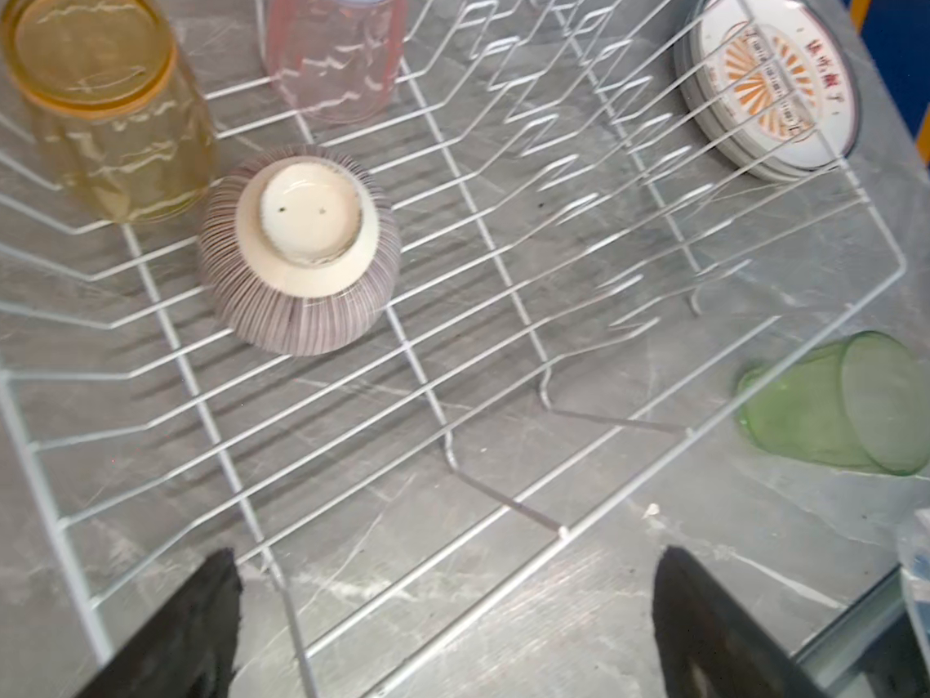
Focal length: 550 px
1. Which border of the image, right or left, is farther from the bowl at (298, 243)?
right
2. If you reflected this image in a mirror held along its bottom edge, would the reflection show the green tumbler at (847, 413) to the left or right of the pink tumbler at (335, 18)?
right
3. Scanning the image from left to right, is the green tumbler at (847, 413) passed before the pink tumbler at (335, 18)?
no
